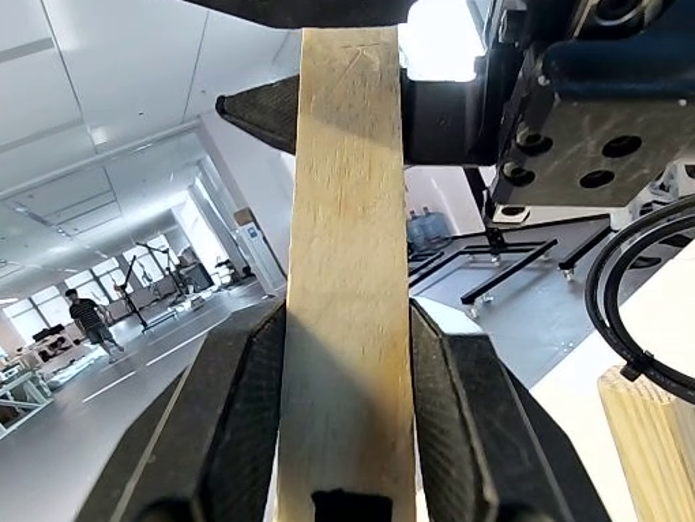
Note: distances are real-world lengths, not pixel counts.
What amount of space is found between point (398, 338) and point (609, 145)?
6.7 centimetres

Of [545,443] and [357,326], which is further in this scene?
[357,326]

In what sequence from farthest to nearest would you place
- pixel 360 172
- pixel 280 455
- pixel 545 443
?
pixel 360 172 > pixel 280 455 > pixel 545 443

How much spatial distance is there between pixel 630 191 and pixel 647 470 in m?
0.172

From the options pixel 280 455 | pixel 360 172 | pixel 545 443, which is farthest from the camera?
pixel 360 172

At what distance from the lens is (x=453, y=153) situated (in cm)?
14.4

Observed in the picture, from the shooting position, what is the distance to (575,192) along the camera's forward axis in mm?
113

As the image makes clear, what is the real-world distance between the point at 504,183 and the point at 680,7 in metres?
0.050

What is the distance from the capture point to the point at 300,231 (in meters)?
0.101

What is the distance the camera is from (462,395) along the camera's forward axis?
0.062 metres

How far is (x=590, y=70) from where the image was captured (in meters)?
0.086

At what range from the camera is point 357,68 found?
0.387ft

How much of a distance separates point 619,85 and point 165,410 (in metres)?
0.104

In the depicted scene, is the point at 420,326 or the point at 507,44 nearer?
the point at 420,326

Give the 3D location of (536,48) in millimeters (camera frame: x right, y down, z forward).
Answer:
(42, -47, 93)

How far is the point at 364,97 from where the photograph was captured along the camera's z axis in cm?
11.5

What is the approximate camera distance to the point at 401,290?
9.5 centimetres

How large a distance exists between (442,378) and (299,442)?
0.112ft

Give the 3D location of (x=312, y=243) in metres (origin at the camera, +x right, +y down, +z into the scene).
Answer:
(-0.008, -0.004, 0.100)

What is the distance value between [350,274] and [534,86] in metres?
0.057

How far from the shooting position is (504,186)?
0.390ft

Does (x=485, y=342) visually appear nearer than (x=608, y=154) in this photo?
Yes

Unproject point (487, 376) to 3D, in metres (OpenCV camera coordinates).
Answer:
(0.022, 0.019, 0.065)
